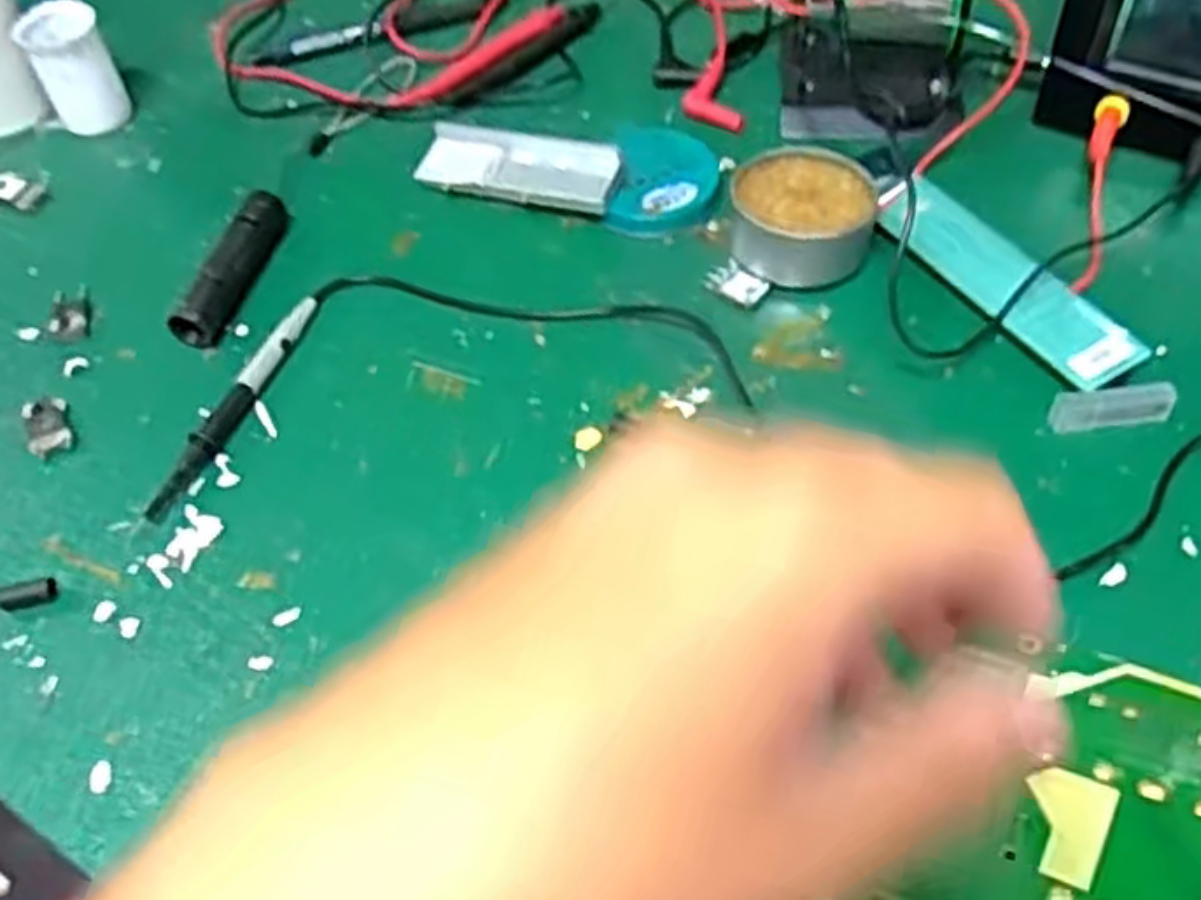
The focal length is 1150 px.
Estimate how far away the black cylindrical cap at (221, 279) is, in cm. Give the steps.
Edges: (277, 195), (185, 344)
Actual span ≈ 7.9 cm
Apparent span = √((277 − 185)² + (344 − 195)²) = 175 px
Depth = focal length × actual span ÷ apparent span = 1150 × 7.9 ÷ 175 = 51.9 cm
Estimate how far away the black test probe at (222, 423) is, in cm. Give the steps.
Edges: (321, 295), (146, 522)
Actual span ≈ 11.8 cm
Apparent span = √((321 − 146)² + (522 − 295)²) = 287 px
Depth = focal length × actual span ÷ apparent span = 1150 × 11.8 ÷ 287 = 47.3 cm
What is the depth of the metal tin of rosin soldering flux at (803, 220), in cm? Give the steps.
Edges: (730, 219), (876, 219)
Actual span ≈ 6.6 cm
Apparent span = 876 − 730 = 146 px
Depth = focal length × actual span ÷ apparent span = 1150 × 6.6 ÷ 146 = 52.0 cm
